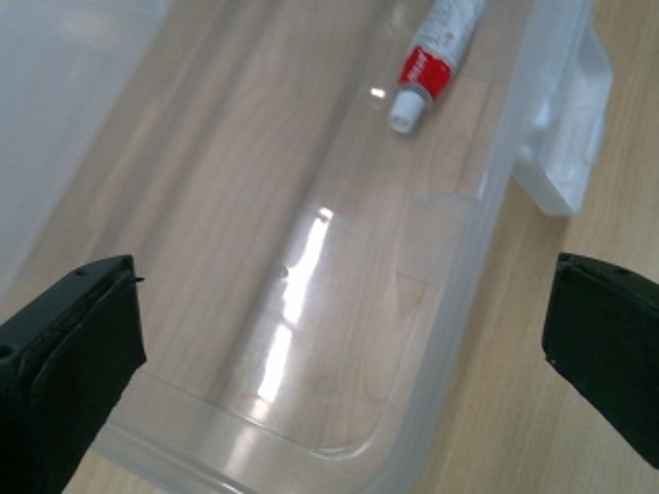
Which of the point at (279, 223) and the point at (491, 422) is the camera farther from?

The point at (279, 223).

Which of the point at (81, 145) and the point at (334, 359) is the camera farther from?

The point at (81, 145).

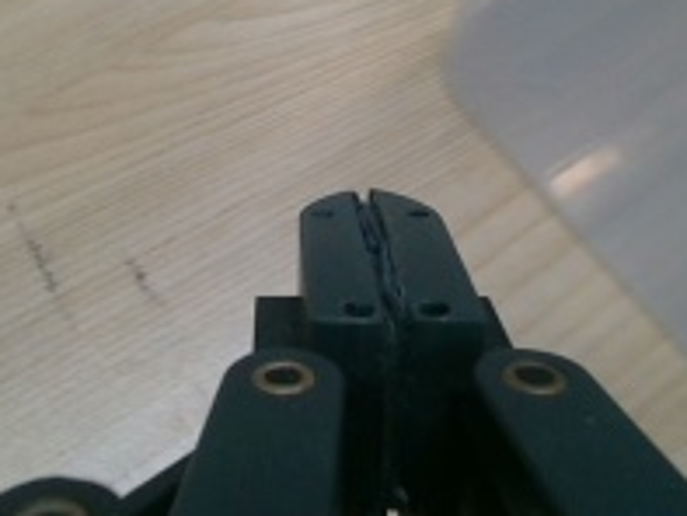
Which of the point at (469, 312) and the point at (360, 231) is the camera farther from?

The point at (360, 231).

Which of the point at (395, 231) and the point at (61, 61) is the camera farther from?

The point at (61, 61).

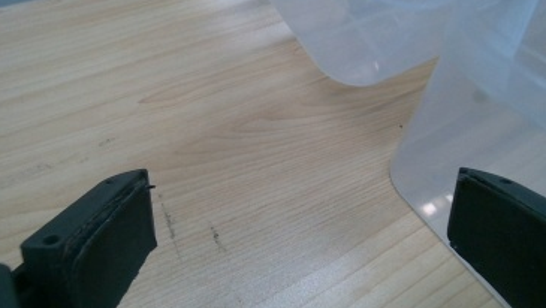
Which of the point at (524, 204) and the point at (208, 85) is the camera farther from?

The point at (208, 85).

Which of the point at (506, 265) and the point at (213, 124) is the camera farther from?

The point at (213, 124).

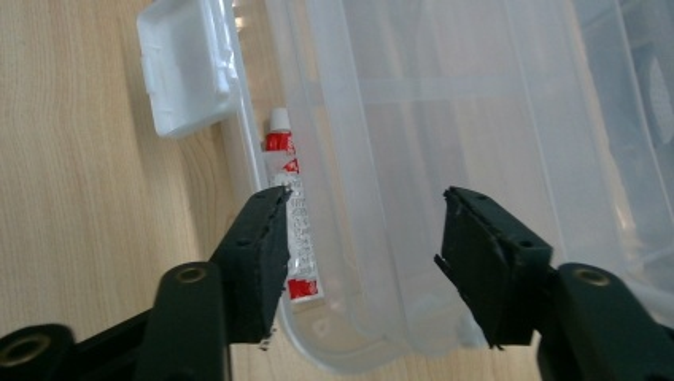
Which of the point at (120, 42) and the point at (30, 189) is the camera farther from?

The point at (120, 42).

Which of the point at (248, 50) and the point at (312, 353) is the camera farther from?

The point at (248, 50).

